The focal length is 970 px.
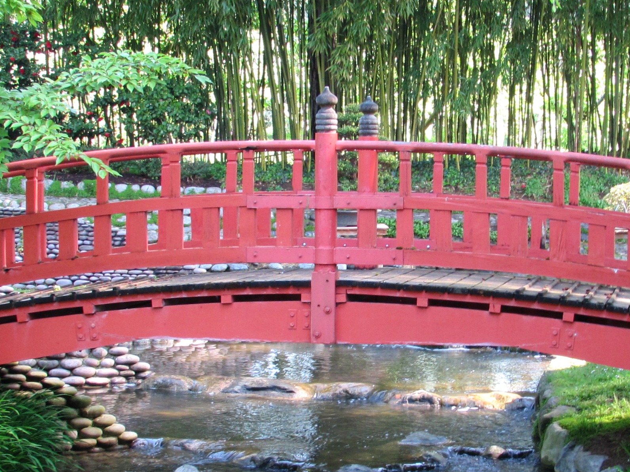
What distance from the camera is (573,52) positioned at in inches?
465

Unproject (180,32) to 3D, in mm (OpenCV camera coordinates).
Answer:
(-1509, -2291, 11140)

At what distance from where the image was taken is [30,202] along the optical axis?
221 inches

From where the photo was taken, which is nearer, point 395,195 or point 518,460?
point 395,195

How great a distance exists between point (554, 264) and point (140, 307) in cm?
233

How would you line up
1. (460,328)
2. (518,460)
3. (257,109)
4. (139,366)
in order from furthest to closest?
(257,109) → (139,366) → (518,460) → (460,328)

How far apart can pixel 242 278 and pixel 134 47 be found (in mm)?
7805

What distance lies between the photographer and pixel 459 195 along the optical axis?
5138 millimetres

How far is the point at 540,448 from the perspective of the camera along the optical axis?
626 centimetres

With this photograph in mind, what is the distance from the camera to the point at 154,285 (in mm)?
5503

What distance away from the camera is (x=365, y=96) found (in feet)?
38.8

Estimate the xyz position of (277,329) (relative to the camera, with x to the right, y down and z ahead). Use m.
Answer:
(-0.21, 0.52, 5.40)

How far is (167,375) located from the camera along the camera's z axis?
907 centimetres

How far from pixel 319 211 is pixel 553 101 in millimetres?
8104

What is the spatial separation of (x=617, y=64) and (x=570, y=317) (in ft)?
25.2

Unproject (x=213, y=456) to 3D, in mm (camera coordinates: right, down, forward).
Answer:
(-679, 1482, 6493)

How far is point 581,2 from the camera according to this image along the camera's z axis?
11320 mm

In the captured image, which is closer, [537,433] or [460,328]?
[460,328]

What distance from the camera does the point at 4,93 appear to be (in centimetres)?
552

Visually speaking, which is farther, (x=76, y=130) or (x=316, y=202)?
(x=76, y=130)

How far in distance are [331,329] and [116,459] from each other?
2069 mm

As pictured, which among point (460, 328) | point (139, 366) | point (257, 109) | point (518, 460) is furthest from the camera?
point (257, 109)

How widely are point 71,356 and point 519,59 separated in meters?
6.26
